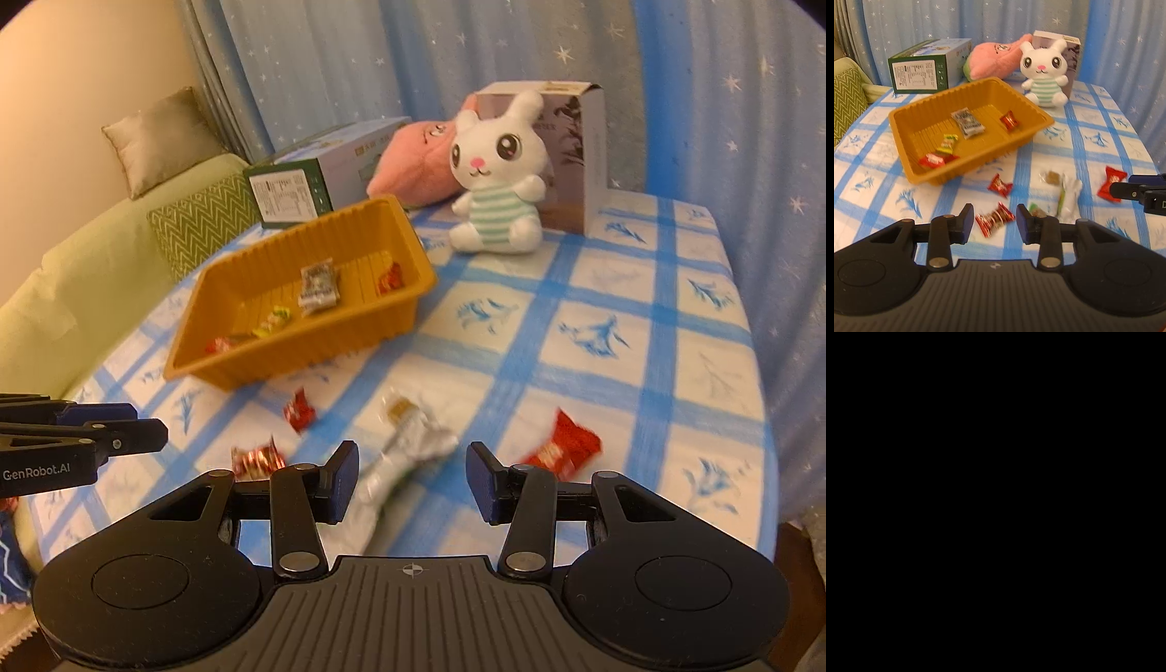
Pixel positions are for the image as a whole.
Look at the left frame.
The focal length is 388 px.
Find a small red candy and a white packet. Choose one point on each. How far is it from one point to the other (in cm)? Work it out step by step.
Small red candy: pixel (299, 411), depth ≈ 31.4 cm
White packet: pixel (407, 455), depth ≈ 25.6 cm
Gap in the image plane ≈ 9.5 cm
Depth gap = 31.4 - 25.6 = 5.8 cm
Total distance = √(gap in the image plane² + depth gap²) = √(9.5² + 5.8²) = 11.1 cm
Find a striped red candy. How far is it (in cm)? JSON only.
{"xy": [256, 458], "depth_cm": 28.9}
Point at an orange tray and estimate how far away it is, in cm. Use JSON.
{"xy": [320, 336], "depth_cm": 33.6}
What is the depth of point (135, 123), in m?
1.044
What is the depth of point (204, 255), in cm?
117.3
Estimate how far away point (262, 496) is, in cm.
8.5
